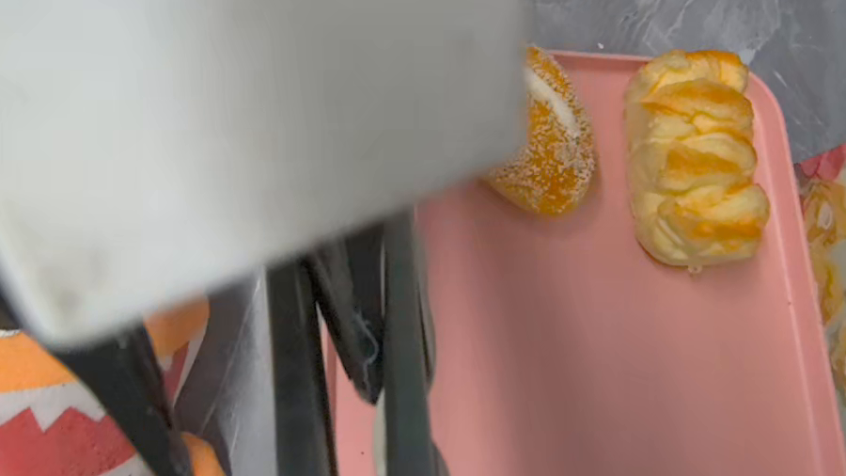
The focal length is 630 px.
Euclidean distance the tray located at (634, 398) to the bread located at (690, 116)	14.0cm
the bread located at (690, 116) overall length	10.8cm
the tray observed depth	33.0cm
